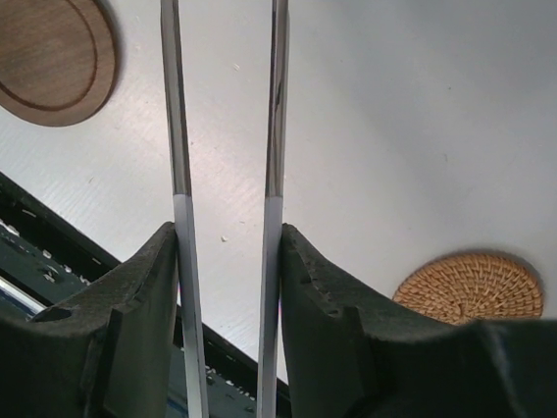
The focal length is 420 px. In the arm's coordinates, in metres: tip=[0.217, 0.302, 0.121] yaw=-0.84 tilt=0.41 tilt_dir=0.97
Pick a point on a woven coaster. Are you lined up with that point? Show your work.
Woven coaster: pixel (472, 286)
Spot straight below the gripper: (251, 121)
Offset right in the picture ≈ 0.150 m
Offset up in the picture ≈ -0.107 m
Picture right, in the arm's axes = (cos(yaw), sin(yaw)) = (cos(-0.84), sin(-0.84)) = (0.667, -0.745)
Picture up, in the arm's axes = (-sin(yaw), cos(yaw)) = (0.745, 0.667)
Move = offset right · picture right + offset up · picture up = 0.150 · (0.667, -0.745) + (-0.107) · (0.745, 0.667) = (0.020, -0.183) m
Goal = tip + move = (0.217, 0.302) + (0.020, -0.183) = (0.237, 0.119) m
Length of the move = √(0.020² + (-0.183)²) = 0.184 m
Lined up (within 0.02 m)? 0.184 ≥ 0.02, so no
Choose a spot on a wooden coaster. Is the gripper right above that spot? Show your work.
Wooden coaster: pixel (36, 35)
Spot straight below the gripper: (251, 121)
Offset right in the picture ≈ -0.118 m
Offset up in the picture ≈ 0.048 m
Picture right, in the arm's axes = (cos(yaw), sin(yaw)) = (cos(-0.84), sin(-0.84)) = (0.667, -0.745)
Picture up, in the arm's axes = (-sin(yaw), cos(yaw)) = (0.745, 0.667)
Move = offset right · picture right + offset up · picture up = -0.118 · (0.667, -0.745) + 0.048 · (0.745, 0.667) = (-0.043, 0.120) m
Goal = tip + move = (0.217, 0.302) + (-0.043, 0.120) = (0.174, 0.422) m
Length of the move = √((-0.043)² + 0.120²) = 0.127 m
Lined up (within 0.02 m)? 0.127 ≥ 0.02, so no
